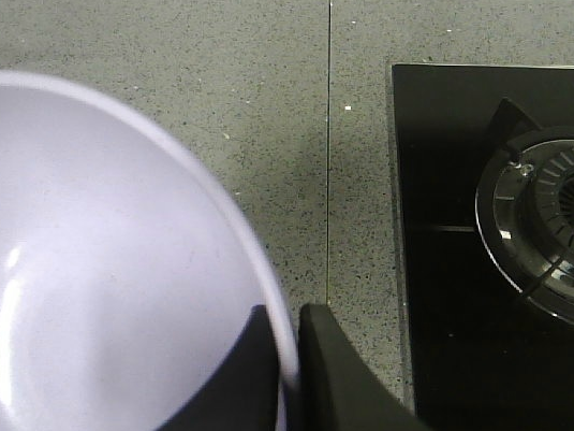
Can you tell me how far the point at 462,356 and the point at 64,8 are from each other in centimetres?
51.7

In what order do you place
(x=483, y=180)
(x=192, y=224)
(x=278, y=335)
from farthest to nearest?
(x=483, y=180) > (x=192, y=224) > (x=278, y=335)

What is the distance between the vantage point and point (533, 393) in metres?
0.368

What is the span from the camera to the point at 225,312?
14.2cm

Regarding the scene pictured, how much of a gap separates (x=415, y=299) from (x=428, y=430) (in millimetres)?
341

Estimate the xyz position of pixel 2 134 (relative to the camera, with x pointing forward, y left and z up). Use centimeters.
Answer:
(13.8, 7.3, 2.1)

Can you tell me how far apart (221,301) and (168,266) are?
0.019 metres

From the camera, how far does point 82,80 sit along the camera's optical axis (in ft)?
1.685

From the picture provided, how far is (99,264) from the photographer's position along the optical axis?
15.6 cm

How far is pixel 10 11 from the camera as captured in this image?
56.4cm

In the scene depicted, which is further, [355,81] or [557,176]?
[355,81]

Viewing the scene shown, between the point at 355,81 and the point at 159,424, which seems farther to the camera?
the point at 355,81

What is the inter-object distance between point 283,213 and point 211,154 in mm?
88

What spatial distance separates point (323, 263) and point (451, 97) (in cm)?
21.0

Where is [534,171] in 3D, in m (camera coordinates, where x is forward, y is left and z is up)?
(0.434, -0.203, 0.036)

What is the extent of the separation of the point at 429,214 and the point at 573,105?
0.184 metres

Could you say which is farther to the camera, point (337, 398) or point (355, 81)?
point (355, 81)

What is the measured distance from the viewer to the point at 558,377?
0.373m

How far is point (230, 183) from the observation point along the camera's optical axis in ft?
1.500

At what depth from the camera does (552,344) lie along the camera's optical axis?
0.384m

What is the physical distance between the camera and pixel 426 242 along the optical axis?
0.424 metres

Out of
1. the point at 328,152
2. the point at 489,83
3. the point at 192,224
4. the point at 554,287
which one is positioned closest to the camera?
the point at 192,224

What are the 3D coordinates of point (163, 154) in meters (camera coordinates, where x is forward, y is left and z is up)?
(0.132, 0.031, 0.015)
